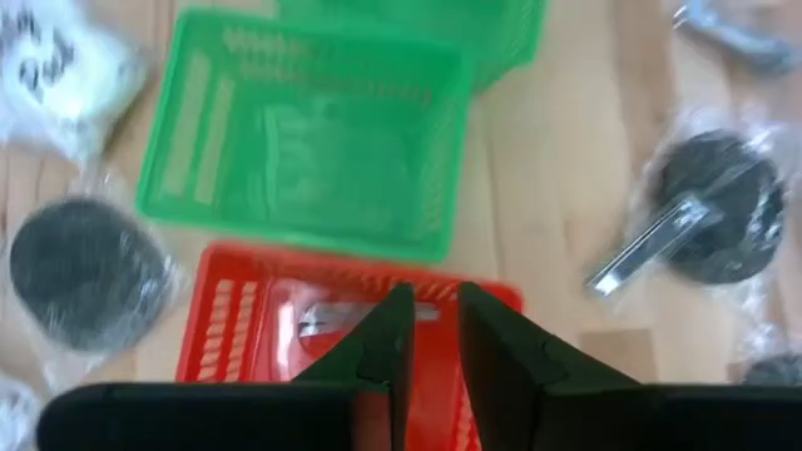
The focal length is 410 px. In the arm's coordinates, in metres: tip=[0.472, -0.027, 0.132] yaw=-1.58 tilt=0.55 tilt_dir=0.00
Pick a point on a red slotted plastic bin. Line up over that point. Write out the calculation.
Red slotted plastic bin: pixel (243, 345)
Where the gripper would land: (423, 307)
Gap right in the picture ≈ -0.104 m
Gap up in the picture ≈ -0.021 m
Picture right, in the arm's axes = (cos(yaw), sin(yaw)) = (cos(-1.58), sin(-1.58)) = (-0.009, -1.000)
Picture up, in the arm's axes = (-sin(yaw), cos(yaw)) = (1.000, -0.009)
Move = gap right * picture right + gap up * picture up = -0.104 * (-0.009, -1.000) + (-0.021) * (1.000, -0.009) = (-0.020, 0.104) m
New position = tip + move = (0.472, -0.027) + (-0.020, 0.104) = (0.452, 0.077) m
Length of the move = sqrt((-0.020)^2 + 0.104^2) = 0.106 m
Lined up before the move (within 0.02 m)? 0.106 >= 0.02, so no
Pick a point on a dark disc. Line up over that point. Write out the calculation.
Dark disc: pixel (90, 277)
Where the gripper would land: (423, 307)
Gap right in the picture ≈ -0.192 m
Gap up in the picture ≈ 0.017 m
Picture right, in the arm's axes = (cos(yaw), sin(yaw)) = (cos(-1.58), sin(-1.58)) = (-0.009, -1.000)
Picture up, in the arm's axes = (-sin(yaw), cos(yaw)) = (1.000, -0.009)
Move = gap right * picture right + gap up * picture up = -0.192 * (-0.009, -1.000) + 0.017 * (1.000, -0.009) = (0.019, 0.192) m
New position = tip + move = (0.472, -0.027) + (0.019, 0.192) = (0.491, 0.165) m
Length of the move = sqrt(0.019^2 + 0.192^2) = 0.193 m
Lined up before the move (within 0.02 m)? 0.193 >= 0.02, so no
